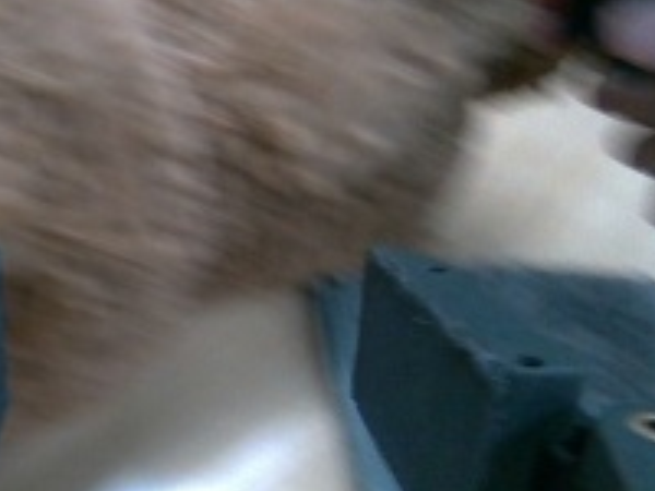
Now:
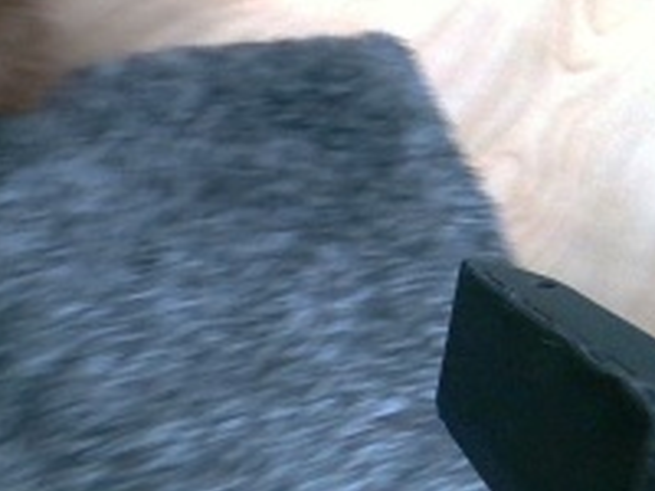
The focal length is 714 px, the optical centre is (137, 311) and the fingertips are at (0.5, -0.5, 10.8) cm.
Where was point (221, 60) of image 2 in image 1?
[544, 276]
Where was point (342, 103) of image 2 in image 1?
[621, 314]
